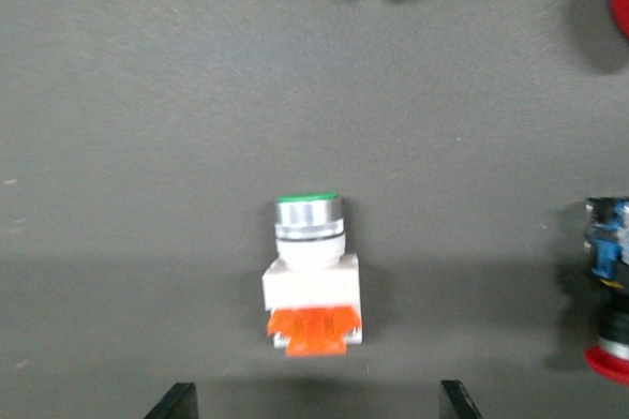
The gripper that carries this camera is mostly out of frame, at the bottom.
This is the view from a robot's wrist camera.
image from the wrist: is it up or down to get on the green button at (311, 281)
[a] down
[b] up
b
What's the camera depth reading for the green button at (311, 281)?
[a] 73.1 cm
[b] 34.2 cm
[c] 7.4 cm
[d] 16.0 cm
d
